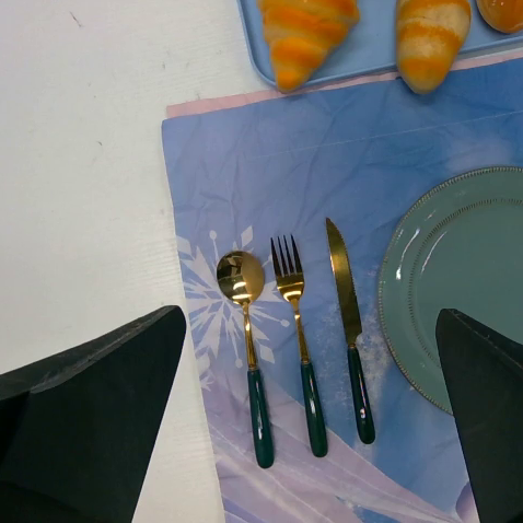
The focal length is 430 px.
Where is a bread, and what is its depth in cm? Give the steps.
Pixel: (433, 25)
Edge pixels: (397, 45), (461, 45)
Size in pixels = 461 - 397 = 64 px
True size ≈ 5.1 cm
Depth = focal length × true size / size in pixels = 430 × 5.1 / 64 = 34.3 cm
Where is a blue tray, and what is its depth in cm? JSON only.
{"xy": [368, 49], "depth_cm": 37.9}
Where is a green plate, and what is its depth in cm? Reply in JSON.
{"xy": [509, 246], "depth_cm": 36.9}
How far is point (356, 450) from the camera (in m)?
0.365
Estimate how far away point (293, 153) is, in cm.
37.5
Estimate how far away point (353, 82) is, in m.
0.378
